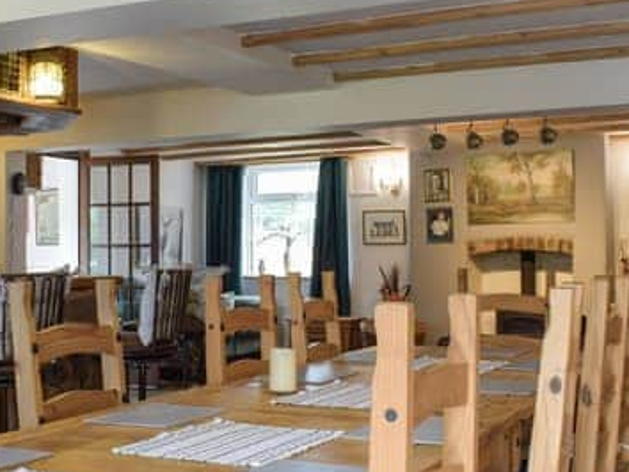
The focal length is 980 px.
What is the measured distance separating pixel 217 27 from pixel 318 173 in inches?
270

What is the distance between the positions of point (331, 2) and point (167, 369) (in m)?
5.03

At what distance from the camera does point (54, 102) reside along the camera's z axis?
535cm

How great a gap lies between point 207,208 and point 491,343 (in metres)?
7.65

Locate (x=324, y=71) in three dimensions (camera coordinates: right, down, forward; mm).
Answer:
(54, -980, 5892)

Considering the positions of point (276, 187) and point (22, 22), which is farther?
point (276, 187)

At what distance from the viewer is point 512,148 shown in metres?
9.37

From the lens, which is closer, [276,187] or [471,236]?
[471,236]

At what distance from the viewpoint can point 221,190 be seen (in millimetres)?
11644

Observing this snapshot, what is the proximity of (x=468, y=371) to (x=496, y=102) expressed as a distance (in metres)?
4.53

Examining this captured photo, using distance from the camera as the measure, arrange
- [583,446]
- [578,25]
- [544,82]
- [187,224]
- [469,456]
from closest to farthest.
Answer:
[469,456]
[583,446]
[578,25]
[544,82]
[187,224]

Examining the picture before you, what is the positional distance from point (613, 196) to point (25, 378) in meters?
7.88

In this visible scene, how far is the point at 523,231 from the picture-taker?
31.0ft

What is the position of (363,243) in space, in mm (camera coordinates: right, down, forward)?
(529, 90, 10845)

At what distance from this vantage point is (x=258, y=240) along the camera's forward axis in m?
11.8

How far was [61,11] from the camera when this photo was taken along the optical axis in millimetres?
3610

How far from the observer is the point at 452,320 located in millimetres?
1547

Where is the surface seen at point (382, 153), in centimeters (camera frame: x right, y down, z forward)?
(72, -88, 1059)

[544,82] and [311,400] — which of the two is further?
[544,82]

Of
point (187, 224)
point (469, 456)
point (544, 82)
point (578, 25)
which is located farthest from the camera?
point (187, 224)

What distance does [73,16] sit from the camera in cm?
366

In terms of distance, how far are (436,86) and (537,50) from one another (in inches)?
27.6

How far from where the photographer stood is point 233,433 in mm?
2150
